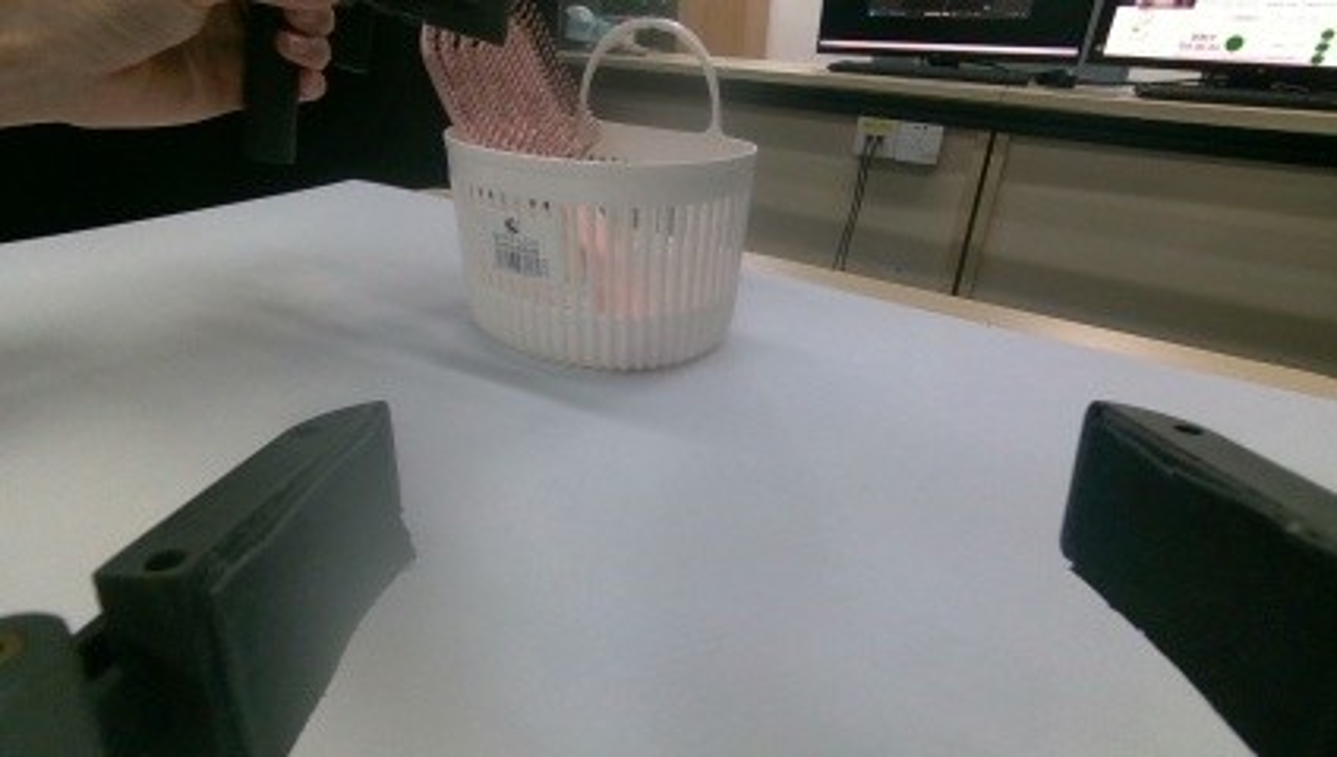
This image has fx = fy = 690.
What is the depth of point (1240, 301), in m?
1.26
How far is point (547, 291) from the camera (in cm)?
31.4
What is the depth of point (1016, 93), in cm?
125.4
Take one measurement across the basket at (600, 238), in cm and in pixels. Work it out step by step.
Actual size ≈ 14.4 cm
Edge pixels: (457, 221), (750, 178)
Size in the image = sqrt((750 - 457)^2 + (221 - 178)^2) = 296 px
